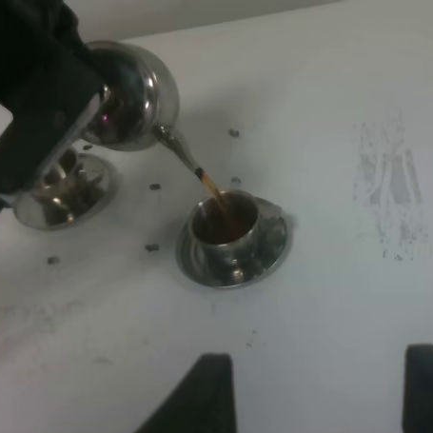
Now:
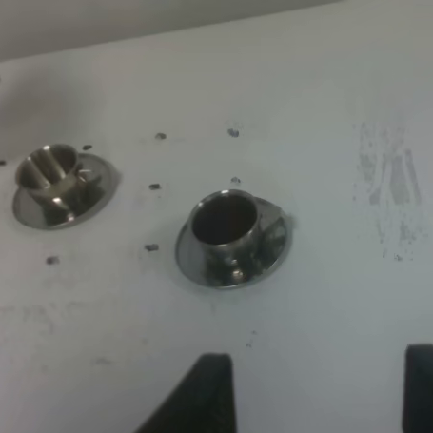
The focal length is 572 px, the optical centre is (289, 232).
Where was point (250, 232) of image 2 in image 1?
[251, 232]
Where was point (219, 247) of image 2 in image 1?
[219, 247]
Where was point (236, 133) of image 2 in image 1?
[236, 133]
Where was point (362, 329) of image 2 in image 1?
[362, 329]
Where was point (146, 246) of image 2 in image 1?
[146, 246]
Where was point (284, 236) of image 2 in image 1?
[284, 235]
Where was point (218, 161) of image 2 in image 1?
[218, 161]
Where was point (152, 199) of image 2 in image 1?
[153, 199]
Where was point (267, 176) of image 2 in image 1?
[268, 176]
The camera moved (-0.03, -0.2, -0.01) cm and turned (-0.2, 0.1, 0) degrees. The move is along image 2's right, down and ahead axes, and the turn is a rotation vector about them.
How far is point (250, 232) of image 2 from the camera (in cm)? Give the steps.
Same point in image 1: (251, 232)
Lens distortion: small
With the camera's turn undone = (251, 232) rotated by (0.2, -0.1, 0) degrees = (250, 230)
Shift in y = 230 − 232 = -2 px, too small to triangulate
Depth by eye ≈ 42.6 cm
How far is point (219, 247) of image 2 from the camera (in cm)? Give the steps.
Same point in image 1: (219, 247)
Lens distortion: small
With the camera's turn undone = (219, 247) rotated by (0.2, -0.1, 0) degrees = (218, 245)
Shift in y = 245 − 247 = -2 px, too small to triangulate
Depth by eye ≈ 42.6 cm
